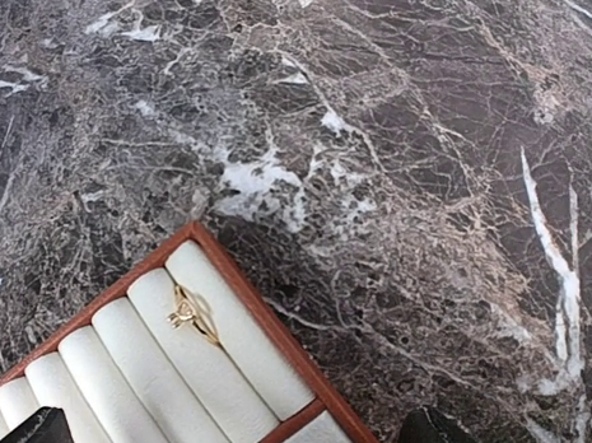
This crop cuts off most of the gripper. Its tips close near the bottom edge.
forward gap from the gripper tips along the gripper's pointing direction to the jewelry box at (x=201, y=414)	0.4 in
